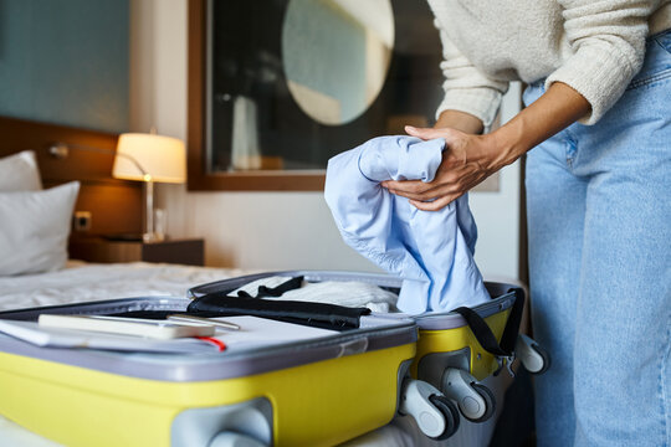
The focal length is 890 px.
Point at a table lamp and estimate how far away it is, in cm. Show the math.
Pixel: (149, 168)
Edge pixels: (148, 134), (154, 241)
Apparent span = √((154 − 148)² + (241 − 134)²) = 107 px
Actual span ≈ 40.8 cm
Distance = focal length × actual span / apparent span = 890 × 40.8 / 107 = 339.4 cm
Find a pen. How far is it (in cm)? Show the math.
Pixel: (204, 320)
Edge pixels: (168, 316), (239, 327)
Apparent span = √((239 − 168)² + (327 − 316)²) = 72 px
Actual span ≈ 8.2 cm
Distance = focal length × actual span / apparent span = 890 × 8.2 / 72 = 101.4 cm
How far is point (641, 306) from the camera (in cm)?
128.9
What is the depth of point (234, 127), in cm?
384.5
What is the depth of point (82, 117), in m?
3.477
